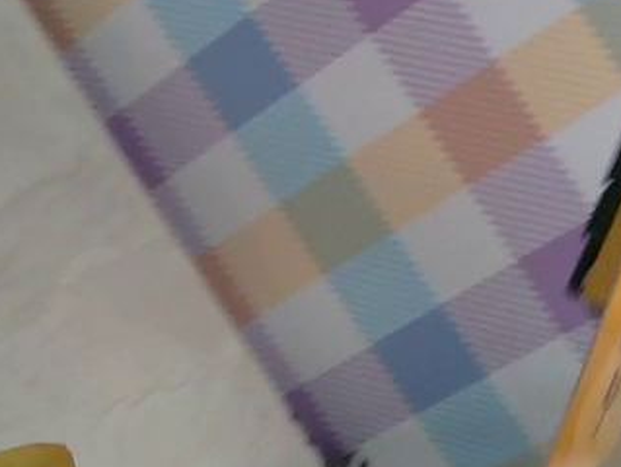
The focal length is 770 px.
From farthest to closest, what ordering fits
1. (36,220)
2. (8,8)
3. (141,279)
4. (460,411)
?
(460,411) → (8,8) → (141,279) → (36,220)

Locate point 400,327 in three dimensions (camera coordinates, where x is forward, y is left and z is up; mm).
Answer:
(791, -93, -96)

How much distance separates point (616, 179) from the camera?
0.25 m

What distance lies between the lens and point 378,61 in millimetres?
741

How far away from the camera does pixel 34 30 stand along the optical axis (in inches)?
28.61

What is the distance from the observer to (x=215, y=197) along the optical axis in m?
0.82

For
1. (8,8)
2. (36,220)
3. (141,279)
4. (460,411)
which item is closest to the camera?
(36,220)

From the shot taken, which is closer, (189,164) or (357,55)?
(357,55)

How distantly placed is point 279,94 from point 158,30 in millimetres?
146

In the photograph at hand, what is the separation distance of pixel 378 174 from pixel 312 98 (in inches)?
3.99

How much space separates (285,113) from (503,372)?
1.126 feet

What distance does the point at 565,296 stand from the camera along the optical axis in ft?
2.42

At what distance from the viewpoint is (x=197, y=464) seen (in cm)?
59.4

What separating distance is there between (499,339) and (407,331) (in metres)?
0.09

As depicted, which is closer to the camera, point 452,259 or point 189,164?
point 452,259

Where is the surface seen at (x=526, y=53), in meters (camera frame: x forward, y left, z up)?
(0.702, -0.204, 0.170)

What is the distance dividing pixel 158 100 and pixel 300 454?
0.39m

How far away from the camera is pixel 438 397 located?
795mm

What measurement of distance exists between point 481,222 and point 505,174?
0.05 metres

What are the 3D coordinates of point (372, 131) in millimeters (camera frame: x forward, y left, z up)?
(758, -63, 102)

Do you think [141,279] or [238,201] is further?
[238,201]

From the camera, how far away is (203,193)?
2.687 feet

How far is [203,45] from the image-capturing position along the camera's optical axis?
2.578ft
